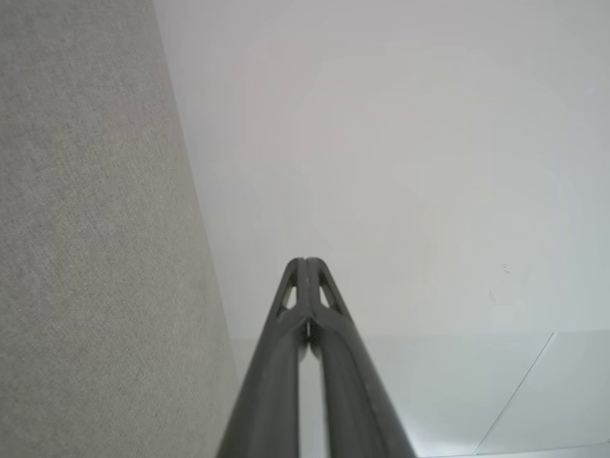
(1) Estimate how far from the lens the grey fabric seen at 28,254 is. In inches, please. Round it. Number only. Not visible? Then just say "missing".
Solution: 6
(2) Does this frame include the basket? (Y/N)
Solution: N.
